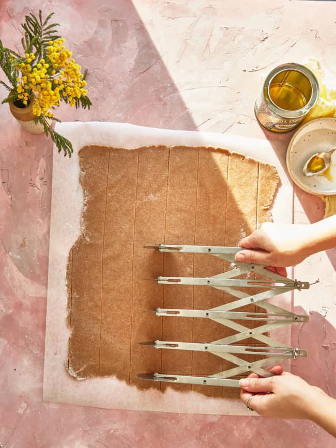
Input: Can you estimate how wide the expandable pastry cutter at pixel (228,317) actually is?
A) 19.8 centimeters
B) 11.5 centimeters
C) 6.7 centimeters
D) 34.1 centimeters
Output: A
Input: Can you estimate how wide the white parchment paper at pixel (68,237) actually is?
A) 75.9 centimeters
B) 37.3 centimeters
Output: B
